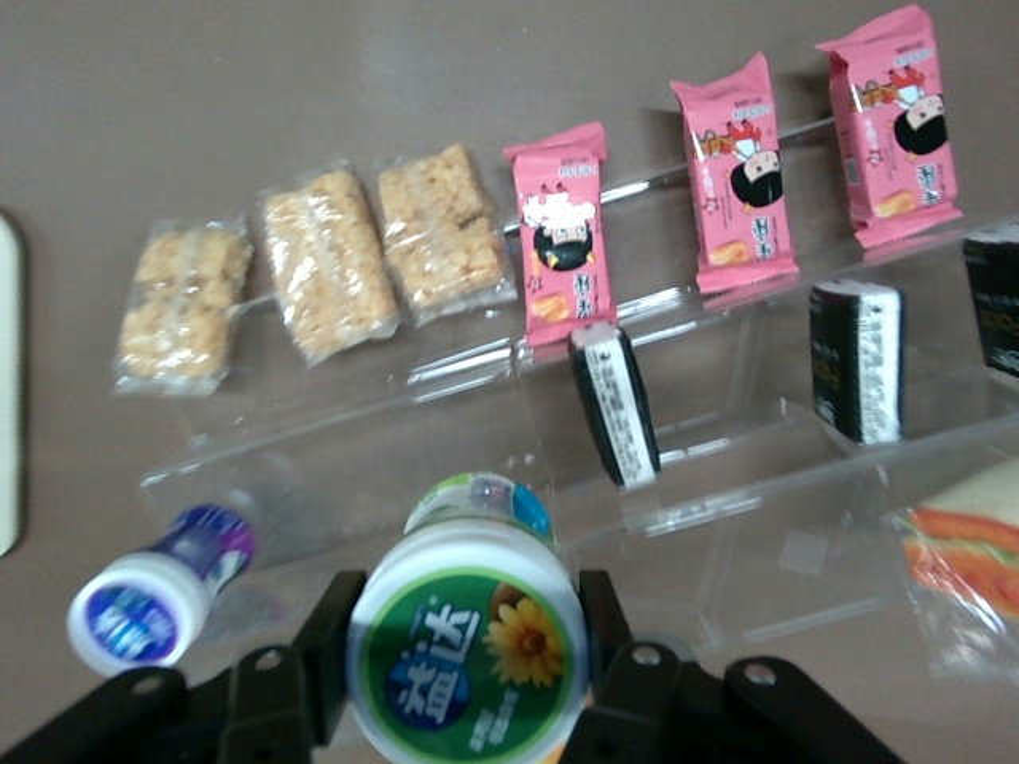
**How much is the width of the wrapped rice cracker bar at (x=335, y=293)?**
7.2 cm

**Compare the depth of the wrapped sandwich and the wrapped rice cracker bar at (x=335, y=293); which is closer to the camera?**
the wrapped sandwich

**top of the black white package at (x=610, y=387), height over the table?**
14.3 cm

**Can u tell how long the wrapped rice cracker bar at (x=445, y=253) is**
10.1 cm

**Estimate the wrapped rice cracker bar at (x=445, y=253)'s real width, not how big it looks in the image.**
6.8 cm

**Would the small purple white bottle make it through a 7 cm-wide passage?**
yes

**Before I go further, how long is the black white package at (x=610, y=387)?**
8.2 cm

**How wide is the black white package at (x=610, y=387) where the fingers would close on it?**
3.0 cm

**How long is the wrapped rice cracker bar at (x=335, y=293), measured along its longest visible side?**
10.7 cm

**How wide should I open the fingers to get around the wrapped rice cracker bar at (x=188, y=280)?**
6.4 cm

